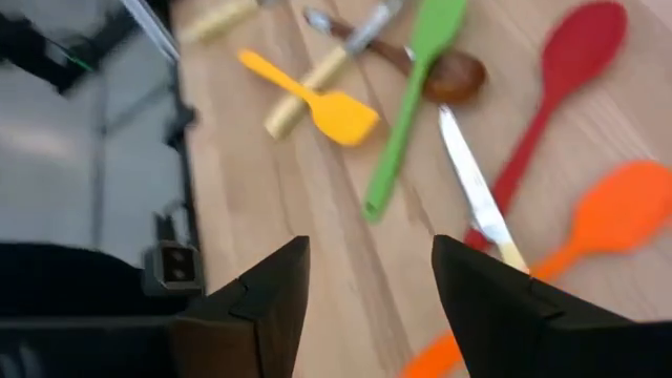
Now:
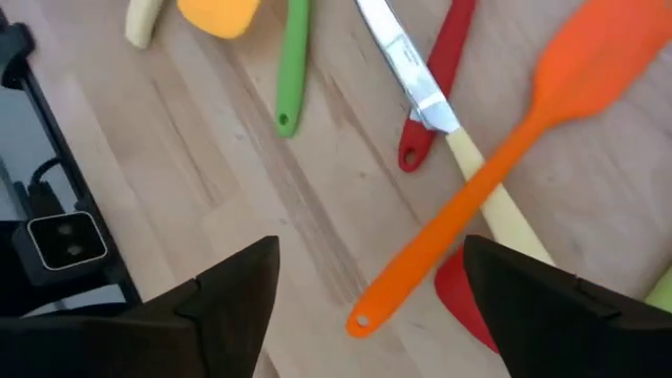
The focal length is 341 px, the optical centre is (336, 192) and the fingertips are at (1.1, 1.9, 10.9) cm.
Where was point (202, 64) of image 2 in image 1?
[316, 158]
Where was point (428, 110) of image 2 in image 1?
[487, 223]
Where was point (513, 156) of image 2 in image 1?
[553, 272]
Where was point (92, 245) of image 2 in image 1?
[191, 273]
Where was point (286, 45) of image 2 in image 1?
[383, 157]
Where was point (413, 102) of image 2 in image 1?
[475, 214]
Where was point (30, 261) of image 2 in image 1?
[149, 274]
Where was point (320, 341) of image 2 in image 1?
out of view
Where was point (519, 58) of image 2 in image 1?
[564, 199]
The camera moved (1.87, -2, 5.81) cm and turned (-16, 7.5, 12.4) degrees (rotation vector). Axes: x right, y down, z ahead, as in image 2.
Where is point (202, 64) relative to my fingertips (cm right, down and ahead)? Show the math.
Same point in image 1: (316, 158)
Lens distortion: small
Without the rotation = (316, 158) rotated by (16, -7.5, -12.4) degrees = (249, 66)
Shift in x = 249 − 202 = 47 px
Pixels from centre = 249 − 336 = -87 px
Depth = (focal length × move right − pixels from centre × move ahead) ÷ shift = (341 × 1.87 − (-87) × 5.81) ÷ 47 = (637.67 − (-505.47)) ÷ 47 = 1143.14 ÷ 47 = 24.3 cm
Right of the camera ≈ -9.7 cm
Down from the camera ≈ -9.2 cm
From the fingertips = (right, down, depth) − fingertips = (-9.7, -9.2, 24.3) − (1.1, 1.9, 10.9) = (-10.8, -11.1, 13.4) cm
Is that point where the fingertips would close? no
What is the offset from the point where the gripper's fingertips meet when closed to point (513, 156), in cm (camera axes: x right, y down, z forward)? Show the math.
Same point in image 1: (553, 272)
Lens distortion: small
Without the rotation = (553, 272) rotated by (16, -7.5, -12.4) degrees = (495, 134)
Shift in y = 134 − 156 = -22 px
Pixels from centre = 134 − 192 = -58 px
Depth = (focal length × move down − pixels from centre × move ahead) ÷ shift = (341 × (-2) − (-58) × 5.81) ÷ (-22) = (-682 − (-336.98)) ÷ (-22) = -345.02 ÷ (-22) = 15.7 cm
Right of the camera = (x − centre x) × depth ÷ focal length = (513 − 336) × 15.7 ÷ 341 = 8.1 cm
Down from the camera = (y − centre y) × depth ÷ focal length = (156 − 192) × 15.7 ÷ 341 = -1.7 cm
From the fingertips = (right, down, depth) − fingertips = (8.1, -1.7, 15.7) − (1.1, 1.9, 10.9) = (7.0, -3.6, 4.8) cm
Is that point where the fingertips would close? no
